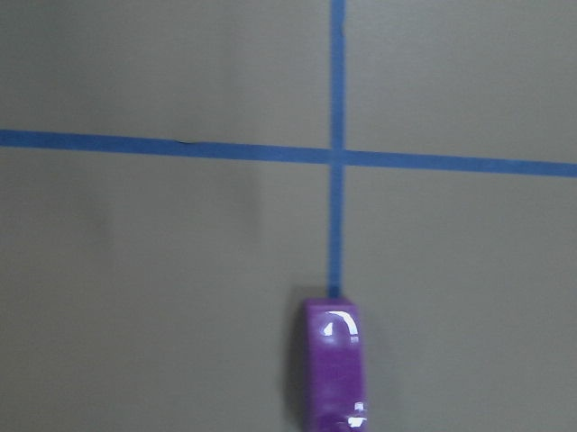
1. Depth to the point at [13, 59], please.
24.8 cm.
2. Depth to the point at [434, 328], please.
29.3 cm.
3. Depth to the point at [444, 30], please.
28.2 cm.
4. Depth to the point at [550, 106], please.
29.5 cm.
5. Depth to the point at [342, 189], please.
28.0 cm.
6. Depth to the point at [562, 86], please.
29.5 cm.
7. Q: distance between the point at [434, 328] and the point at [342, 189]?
11.7 cm.
